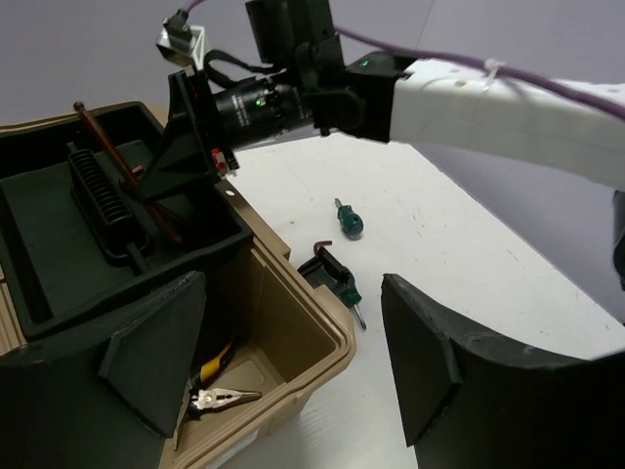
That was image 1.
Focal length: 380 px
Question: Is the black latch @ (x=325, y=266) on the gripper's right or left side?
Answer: Right

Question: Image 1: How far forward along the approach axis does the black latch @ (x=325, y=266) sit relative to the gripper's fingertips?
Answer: About 0.163 m

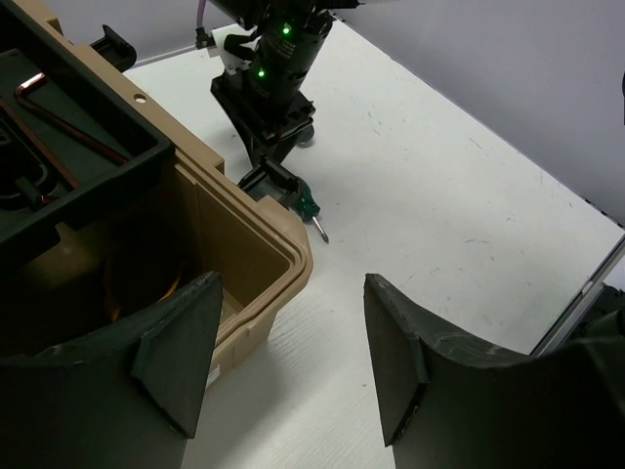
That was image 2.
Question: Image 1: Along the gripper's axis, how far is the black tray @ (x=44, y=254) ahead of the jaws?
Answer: About 0.147 m

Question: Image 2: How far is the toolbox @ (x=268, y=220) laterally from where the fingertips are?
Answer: Left by 0.022 m

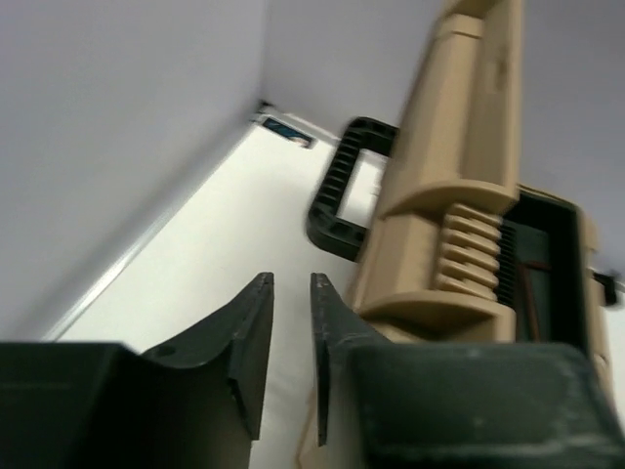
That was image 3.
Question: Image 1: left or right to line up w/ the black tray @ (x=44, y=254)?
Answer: Left

